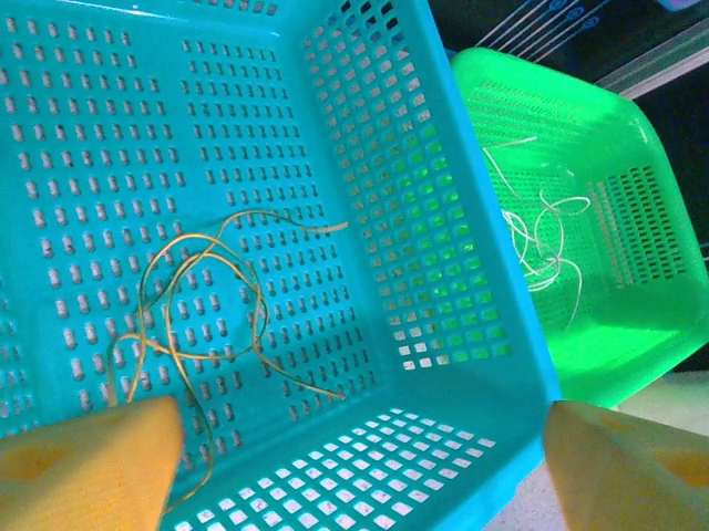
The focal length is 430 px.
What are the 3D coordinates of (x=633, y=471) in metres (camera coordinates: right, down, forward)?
(0.043, 0.032, 0.065)

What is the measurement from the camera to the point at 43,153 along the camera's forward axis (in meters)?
0.216

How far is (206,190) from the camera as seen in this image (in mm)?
259

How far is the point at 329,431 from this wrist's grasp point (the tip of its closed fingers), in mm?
176

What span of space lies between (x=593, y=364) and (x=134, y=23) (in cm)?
41.1

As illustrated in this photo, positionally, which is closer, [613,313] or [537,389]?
[537,389]

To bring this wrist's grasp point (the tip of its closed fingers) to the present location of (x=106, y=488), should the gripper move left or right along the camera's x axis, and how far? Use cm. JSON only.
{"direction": "left", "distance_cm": 4.2}

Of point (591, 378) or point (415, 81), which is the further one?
point (591, 378)

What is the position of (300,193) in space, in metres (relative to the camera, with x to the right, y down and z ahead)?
(-0.037, -0.050, 0.298)

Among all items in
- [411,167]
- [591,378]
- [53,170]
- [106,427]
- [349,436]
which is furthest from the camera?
[591,378]

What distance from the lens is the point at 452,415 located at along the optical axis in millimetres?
255

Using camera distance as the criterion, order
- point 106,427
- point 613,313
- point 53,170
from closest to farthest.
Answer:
point 106,427
point 53,170
point 613,313

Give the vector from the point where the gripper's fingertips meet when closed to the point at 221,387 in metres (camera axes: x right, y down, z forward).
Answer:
(-0.075, 0.034, 0.146)

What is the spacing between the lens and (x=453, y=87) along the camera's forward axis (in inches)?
9.99

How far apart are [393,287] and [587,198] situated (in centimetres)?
37.4

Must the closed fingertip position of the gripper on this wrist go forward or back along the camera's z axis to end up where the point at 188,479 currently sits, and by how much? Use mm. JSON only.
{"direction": "forward", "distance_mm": 122}

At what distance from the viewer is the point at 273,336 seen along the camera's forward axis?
0.261 meters

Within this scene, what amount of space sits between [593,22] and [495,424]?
493mm

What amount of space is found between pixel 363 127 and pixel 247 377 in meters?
0.176

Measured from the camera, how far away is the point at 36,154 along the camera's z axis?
0.696 ft

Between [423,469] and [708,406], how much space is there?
0.378 m

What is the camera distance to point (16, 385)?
18.4cm

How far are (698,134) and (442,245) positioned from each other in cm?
53.5

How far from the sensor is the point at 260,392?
248 mm

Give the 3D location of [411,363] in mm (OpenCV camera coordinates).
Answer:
(39, 67, 294)

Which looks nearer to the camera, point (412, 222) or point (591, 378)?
point (412, 222)

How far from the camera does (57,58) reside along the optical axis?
229mm
